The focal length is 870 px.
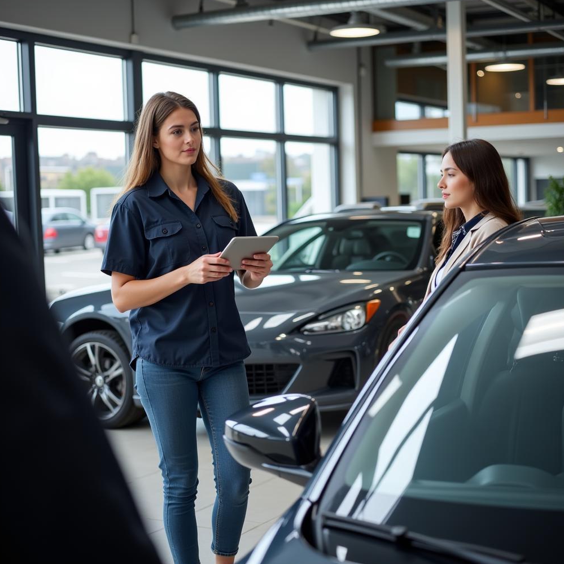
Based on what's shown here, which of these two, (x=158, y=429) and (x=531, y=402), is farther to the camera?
(x=158, y=429)

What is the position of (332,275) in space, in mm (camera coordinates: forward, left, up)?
(5453, -320, 43)

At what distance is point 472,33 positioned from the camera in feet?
41.3

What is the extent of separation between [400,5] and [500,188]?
7.17 metres

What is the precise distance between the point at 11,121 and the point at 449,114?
17.0 feet

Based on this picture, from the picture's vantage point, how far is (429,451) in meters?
1.68

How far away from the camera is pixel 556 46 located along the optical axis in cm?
1354

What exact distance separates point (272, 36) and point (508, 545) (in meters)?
11.7

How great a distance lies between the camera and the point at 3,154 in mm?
8694

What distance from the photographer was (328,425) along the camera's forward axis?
5434 millimetres

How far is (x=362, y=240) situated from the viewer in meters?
5.94

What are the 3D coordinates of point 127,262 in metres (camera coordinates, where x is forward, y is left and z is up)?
(2.65, 0.47, 0.06)

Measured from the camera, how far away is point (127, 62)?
10.1 meters

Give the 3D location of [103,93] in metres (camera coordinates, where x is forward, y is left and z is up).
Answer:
(9.78, 2.02, 2.13)

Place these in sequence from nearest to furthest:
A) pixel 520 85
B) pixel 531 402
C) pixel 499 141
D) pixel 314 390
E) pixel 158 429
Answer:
pixel 531 402
pixel 158 429
pixel 314 390
pixel 520 85
pixel 499 141

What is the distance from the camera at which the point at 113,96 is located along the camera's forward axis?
994cm

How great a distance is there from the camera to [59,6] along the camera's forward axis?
8.96 metres

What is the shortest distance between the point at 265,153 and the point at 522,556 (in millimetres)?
11791

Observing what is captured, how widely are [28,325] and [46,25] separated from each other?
29.6ft

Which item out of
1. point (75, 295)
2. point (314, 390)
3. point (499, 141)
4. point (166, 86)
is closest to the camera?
point (314, 390)

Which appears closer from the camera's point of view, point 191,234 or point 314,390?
point 191,234

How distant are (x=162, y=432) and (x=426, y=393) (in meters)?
1.16

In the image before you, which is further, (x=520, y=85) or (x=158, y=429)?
(x=520, y=85)
